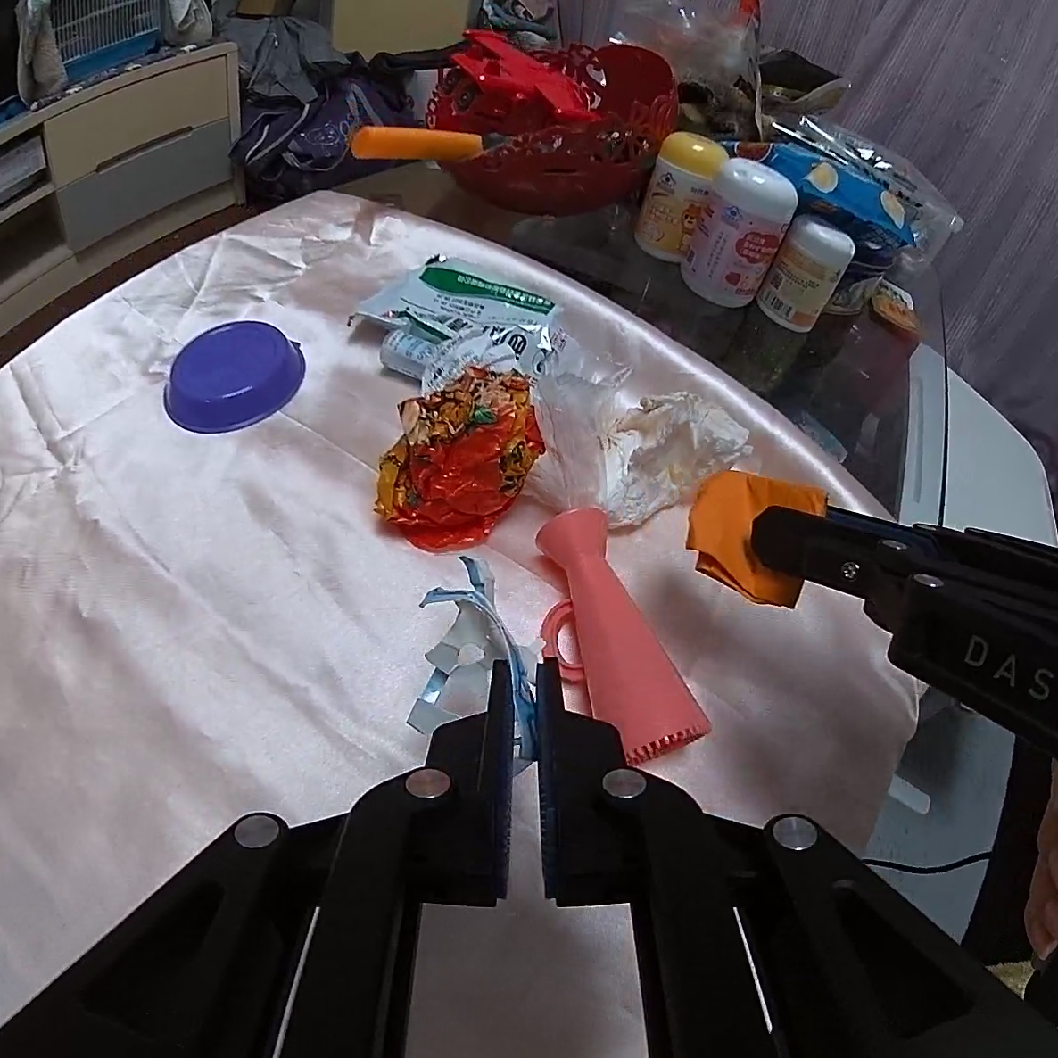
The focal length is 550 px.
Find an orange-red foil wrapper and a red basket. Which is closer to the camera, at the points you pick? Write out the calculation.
Orange-red foil wrapper: at (459, 464), depth ≈ 19.3 cm
Red basket: at (558, 170), depth ≈ 32.5 cm
Comparison: 19.3 < 32.5
Closer to the camera: orange-red foil wrapper
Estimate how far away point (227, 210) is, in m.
1.08
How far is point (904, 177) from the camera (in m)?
0.33
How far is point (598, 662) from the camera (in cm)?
17.2
